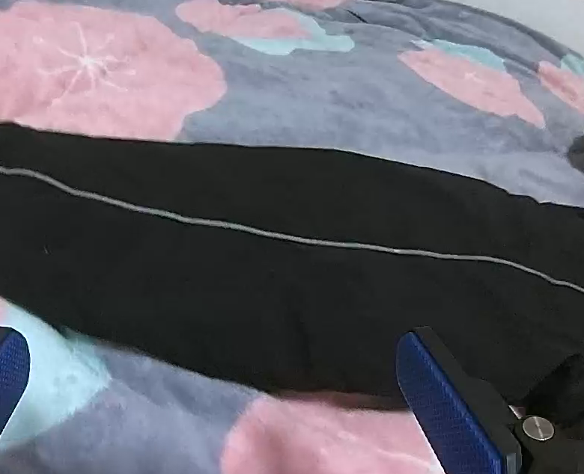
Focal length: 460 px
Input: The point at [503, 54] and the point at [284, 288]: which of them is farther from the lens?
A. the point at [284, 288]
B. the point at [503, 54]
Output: B.
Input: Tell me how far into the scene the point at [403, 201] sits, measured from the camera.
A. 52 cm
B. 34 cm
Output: B.
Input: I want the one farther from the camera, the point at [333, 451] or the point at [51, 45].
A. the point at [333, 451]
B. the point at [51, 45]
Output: B.
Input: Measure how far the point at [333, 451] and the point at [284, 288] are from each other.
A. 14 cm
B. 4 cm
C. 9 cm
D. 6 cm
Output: C.
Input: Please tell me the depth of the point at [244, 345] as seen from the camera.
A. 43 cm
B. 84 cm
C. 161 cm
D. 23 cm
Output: D.
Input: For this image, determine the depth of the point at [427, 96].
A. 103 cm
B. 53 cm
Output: B.
